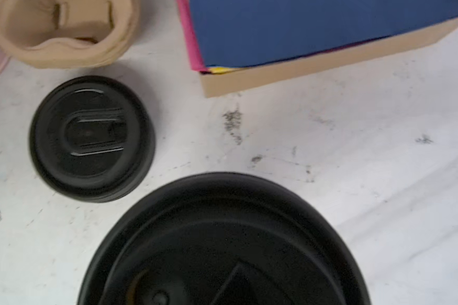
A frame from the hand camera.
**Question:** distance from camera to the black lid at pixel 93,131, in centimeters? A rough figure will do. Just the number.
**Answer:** 26

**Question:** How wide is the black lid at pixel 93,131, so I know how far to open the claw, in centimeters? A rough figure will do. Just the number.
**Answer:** 9

